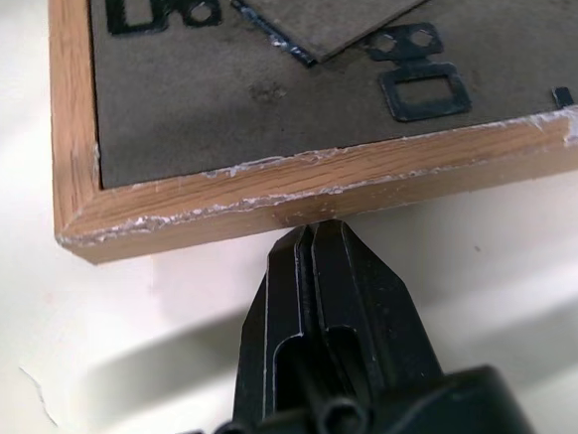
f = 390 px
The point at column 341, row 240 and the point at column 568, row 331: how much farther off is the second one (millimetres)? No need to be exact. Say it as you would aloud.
Twenty-five millimetres
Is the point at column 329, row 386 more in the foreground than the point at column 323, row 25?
Yes
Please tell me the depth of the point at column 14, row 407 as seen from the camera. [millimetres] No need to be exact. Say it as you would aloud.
Ninety-eight millimetres
